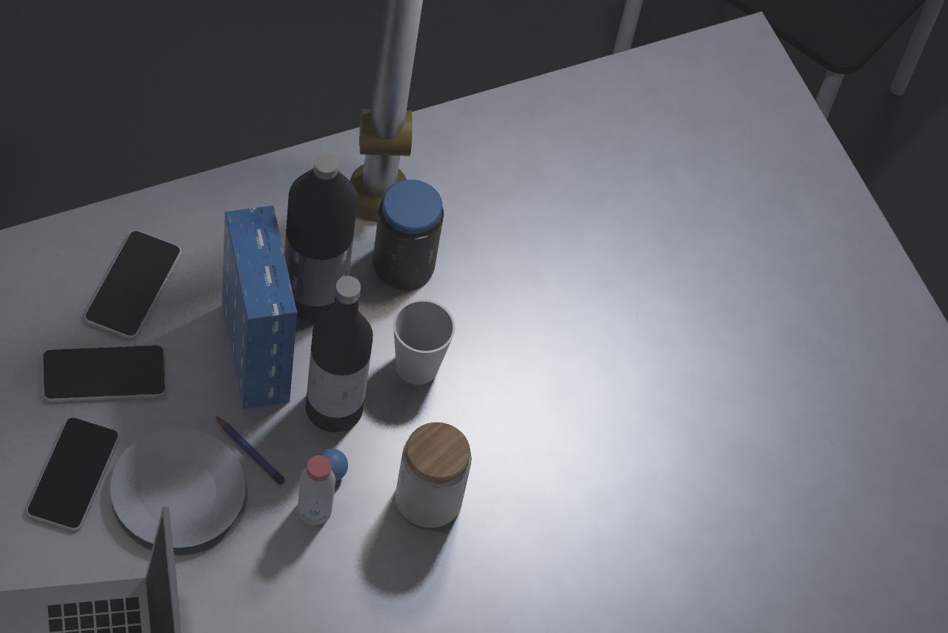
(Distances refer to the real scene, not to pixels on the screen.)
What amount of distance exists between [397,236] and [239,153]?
3.505ft

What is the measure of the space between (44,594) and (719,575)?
33.68 inches

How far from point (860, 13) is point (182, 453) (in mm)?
1435

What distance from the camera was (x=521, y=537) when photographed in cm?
305.9

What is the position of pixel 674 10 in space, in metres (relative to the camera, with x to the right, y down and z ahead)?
(0.371, -0.565, 4.400)

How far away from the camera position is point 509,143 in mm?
3380

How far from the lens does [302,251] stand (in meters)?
3.055

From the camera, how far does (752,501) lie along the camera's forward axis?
3.123 m

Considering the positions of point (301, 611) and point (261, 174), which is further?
point (261, 174)

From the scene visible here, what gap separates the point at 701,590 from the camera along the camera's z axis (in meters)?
3.048

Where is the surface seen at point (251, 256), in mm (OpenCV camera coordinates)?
(-278, -74, 2967)

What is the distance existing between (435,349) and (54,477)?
1.679 ft

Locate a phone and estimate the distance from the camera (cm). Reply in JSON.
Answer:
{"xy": [72, 474], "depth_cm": 302.9}

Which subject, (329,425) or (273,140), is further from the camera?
(273,140)

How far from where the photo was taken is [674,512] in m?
3.102

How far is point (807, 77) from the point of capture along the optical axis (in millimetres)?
4353

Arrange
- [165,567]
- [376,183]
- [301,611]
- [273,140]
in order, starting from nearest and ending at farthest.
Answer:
[165,567], [301,611], [376,183], [273,140]

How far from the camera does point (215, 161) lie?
162.10 inches

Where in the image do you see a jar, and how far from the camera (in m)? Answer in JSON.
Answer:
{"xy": [433, 474], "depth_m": 2.939}
